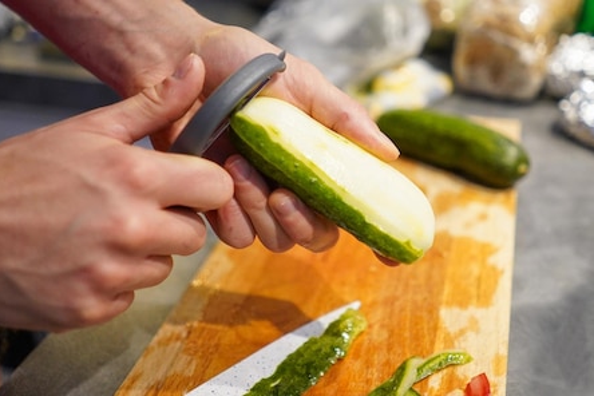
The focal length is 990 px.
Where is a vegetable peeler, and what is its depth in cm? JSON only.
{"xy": [226, 103], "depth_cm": 50.7}
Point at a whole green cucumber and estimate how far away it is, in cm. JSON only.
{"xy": [456, 146], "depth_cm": 78.5}
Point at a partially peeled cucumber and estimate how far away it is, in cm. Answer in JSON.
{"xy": [335, 177], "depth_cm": 56.1}
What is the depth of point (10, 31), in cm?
108.8
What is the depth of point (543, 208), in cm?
76.0
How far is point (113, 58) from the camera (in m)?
0.63
